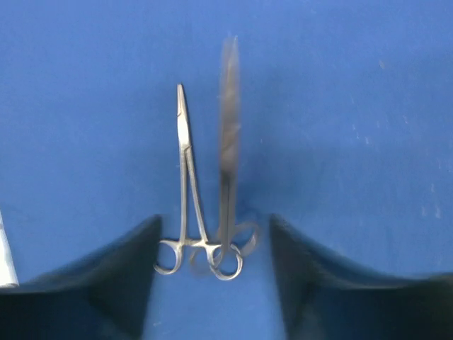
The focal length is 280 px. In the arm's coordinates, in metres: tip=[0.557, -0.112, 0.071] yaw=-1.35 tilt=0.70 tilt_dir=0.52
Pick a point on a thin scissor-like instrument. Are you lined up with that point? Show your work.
Thin scissor-like instrument: at (186, 156)
Where the gripper would land if lowered straight down: (234, 195)
Error right in the picture: about -0.035 m
Error up in the picture: about 0.027 m
Picture right, in the arm's axes = (cos(yaw), sin(yaw)) = (cos(-1.35), sin(-1.35)) = (0.219, -0.976)
Picture up, in the arm's axes = (-sin(yaw), cos(yaw)) = (0.976, 0.219)
Move = error right * picture right + error up * picture up = -0.035 * (0.219, -0.976) + 0.027 * (0.976, 0.219) = (0.019, 0.040) m
New position = tip + move = (0.557, -0.112) + (0.019, 0.040) = (0.576, -0.072) m
Length of the move = sqrt(0.019^2 + 0.040^2) = 0.044 m
Lined up (within 0.02 m)? 0.044 >= 0.02, so no
